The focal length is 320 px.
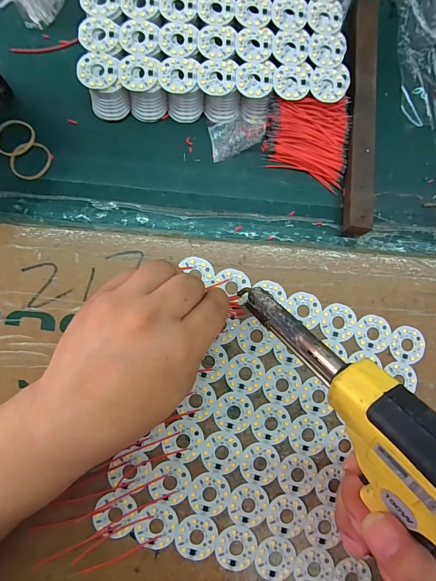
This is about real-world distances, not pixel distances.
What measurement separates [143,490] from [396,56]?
1.418 feet

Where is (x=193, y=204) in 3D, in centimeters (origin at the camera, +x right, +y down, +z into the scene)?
(-2.0, -7.1, 26.6)

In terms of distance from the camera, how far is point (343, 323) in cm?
25.5

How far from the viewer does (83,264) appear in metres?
0.25

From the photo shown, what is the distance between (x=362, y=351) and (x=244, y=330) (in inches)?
3.88

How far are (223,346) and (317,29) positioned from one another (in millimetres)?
277

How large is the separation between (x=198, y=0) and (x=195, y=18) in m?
0.01

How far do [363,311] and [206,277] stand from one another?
0.13 meters

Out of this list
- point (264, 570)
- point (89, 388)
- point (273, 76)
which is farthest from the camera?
point (273, 76)

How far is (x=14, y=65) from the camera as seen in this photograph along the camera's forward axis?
27.6cm

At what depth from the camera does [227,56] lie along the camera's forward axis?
263 mm

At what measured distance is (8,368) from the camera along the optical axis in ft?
0.78

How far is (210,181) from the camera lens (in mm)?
270

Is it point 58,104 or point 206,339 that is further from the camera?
point 58,104

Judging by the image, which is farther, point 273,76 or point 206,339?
point 273,76

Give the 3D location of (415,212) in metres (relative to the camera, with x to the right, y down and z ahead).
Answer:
(0.176, -0.069, 0.276)

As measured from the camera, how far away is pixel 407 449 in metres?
0.13

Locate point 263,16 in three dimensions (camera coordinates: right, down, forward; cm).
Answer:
(3.9, -22.7, 26.9)

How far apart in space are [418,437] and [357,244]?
0.587ft

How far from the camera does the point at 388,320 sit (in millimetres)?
257

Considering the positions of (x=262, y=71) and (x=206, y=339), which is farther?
(x=262, y=71)

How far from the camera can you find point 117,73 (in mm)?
255

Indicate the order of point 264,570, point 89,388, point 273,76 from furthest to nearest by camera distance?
point 273,76 → point 264,570 → point 89,388
